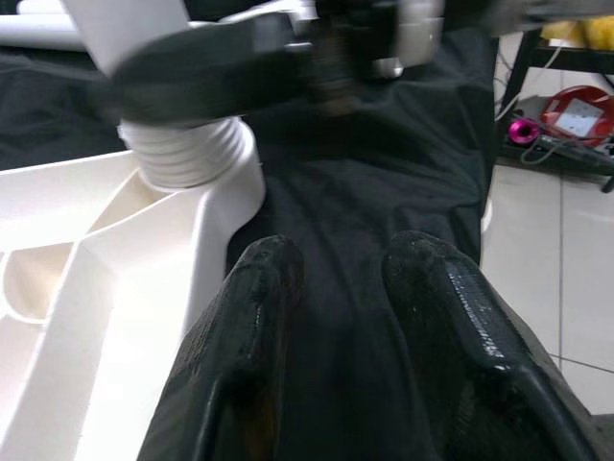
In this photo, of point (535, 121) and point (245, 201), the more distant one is point (535, 121).
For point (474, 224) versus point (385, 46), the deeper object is point (474, 224).
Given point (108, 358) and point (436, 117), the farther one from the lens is point (436, 117).
